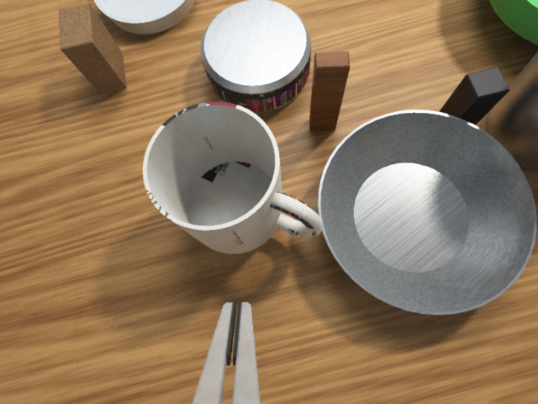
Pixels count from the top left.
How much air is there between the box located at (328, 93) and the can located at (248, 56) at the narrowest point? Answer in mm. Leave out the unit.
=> 20
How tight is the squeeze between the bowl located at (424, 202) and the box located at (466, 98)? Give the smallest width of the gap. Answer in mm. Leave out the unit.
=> 4
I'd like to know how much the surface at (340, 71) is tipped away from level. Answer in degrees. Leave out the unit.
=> 89
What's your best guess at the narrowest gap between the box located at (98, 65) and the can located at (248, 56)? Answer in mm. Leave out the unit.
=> 71
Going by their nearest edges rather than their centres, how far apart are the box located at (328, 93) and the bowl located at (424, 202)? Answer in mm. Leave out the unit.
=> 19
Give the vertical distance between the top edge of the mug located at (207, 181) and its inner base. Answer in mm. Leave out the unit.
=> 80
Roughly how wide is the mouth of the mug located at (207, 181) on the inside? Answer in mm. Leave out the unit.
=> 69
